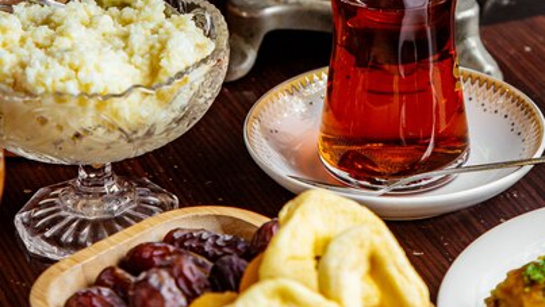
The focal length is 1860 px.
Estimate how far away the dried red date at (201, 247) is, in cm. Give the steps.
Endpoints: (164, 236), (251, 255)
True size ≈ 2.9 cm
Apparent size = √((251 − 164)² + (255 − 236)²) = 89 px
Distance from the camera = focal length × true size ÷ apparent size = 1860 × 2.9 ÷ 89 = 60.6 cm
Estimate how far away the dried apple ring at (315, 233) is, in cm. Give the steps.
Endpoints: (259, 278), (360, 204)
True size ≈ 3.8 cm
Apparent size = √((360 − 259)² + (278 − 204)²) = 125 px
Distance from the camera = focal length × true size ÷ apparent size = 1860 × 3.8 ÷ 125 = 56.5 cm
